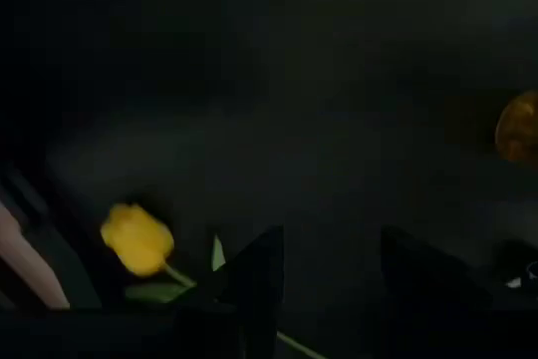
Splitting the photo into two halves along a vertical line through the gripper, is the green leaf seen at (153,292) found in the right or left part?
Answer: left
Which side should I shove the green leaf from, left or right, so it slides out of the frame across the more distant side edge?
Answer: left
